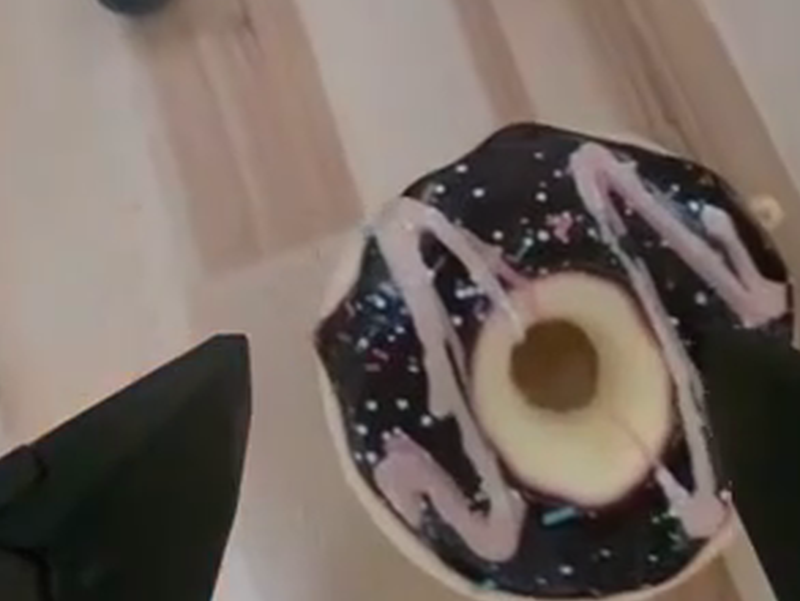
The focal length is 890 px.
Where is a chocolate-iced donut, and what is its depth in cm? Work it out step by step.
Pixel: (547, 372)
Opposite edges: (475, 592), (610, 142)
Size in pixels = √((610 − 475)² + (592 − 142)²) = 470 px
Actual size ≈ 7.5 cm
Depth = focal length × actual size / size in pixels = 890 × 7.5 / 470 = 14.2 cm
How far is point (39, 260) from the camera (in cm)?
20.2
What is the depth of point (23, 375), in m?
0.193
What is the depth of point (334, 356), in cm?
14.1
